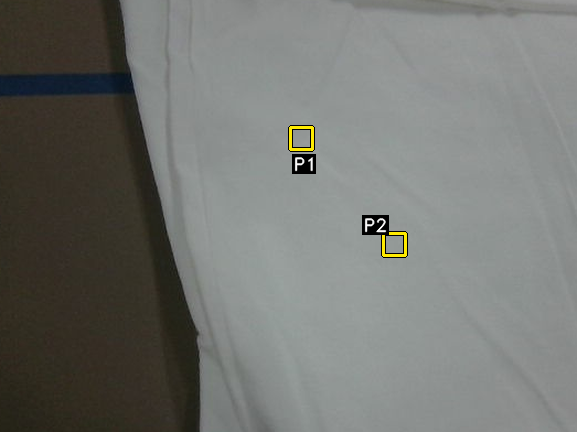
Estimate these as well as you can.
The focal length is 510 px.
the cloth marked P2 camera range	207 mm
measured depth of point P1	215 mm
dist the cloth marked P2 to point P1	58 mm
